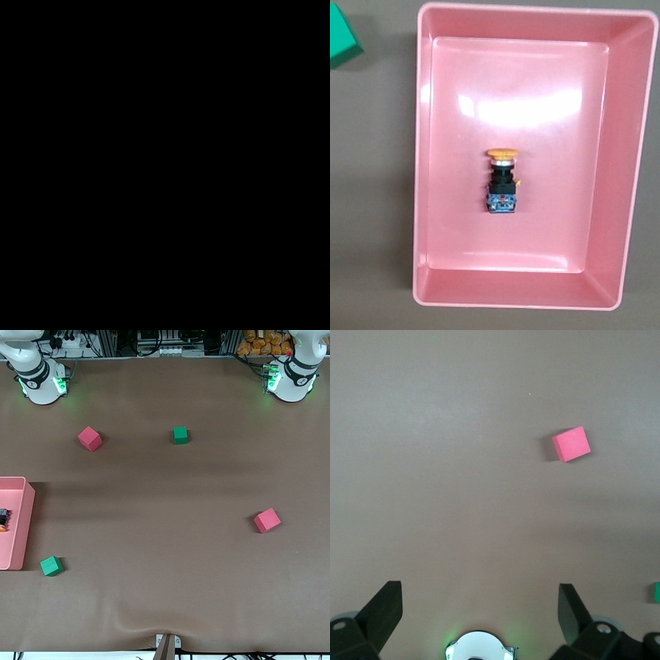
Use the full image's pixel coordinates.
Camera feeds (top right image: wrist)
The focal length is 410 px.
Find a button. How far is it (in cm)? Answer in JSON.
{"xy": [501, 179], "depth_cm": 50.7}
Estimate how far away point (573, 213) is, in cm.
54.4
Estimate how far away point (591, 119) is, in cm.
51.6
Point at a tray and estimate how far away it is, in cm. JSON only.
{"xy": [520, 292], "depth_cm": 50.4}
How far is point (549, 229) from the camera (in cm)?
55.0
